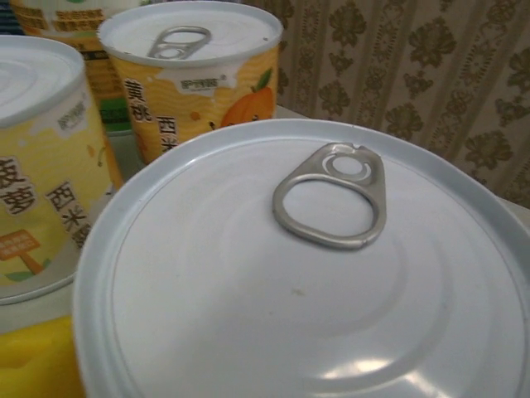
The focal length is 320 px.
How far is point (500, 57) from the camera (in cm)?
44.5
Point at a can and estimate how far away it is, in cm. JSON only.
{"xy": [195, 62], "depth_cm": 10.9}
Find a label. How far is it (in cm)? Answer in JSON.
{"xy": [177, 105], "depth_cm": 12.1}
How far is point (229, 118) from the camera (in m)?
0.128
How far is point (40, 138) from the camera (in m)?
0.087
